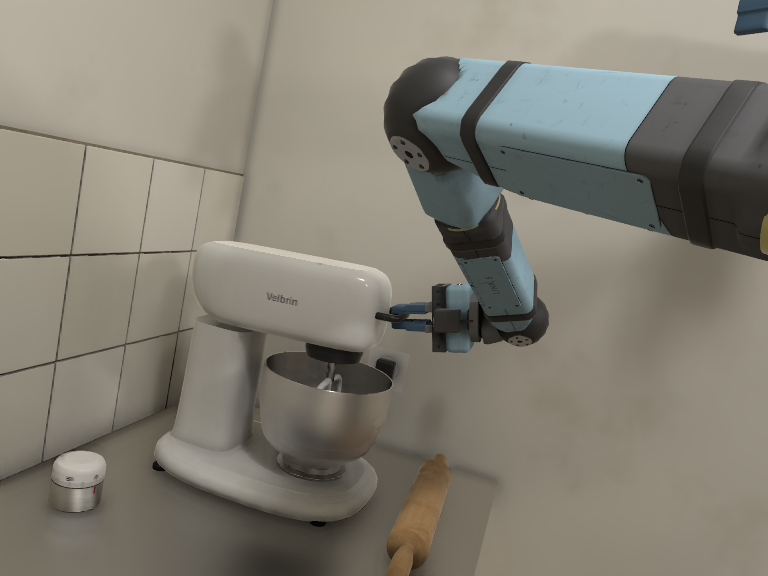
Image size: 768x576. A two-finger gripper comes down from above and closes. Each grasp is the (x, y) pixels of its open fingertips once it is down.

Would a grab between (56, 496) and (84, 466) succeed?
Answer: Yes

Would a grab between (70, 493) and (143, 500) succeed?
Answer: No

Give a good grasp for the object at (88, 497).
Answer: [[41, 481], [111, 481]]

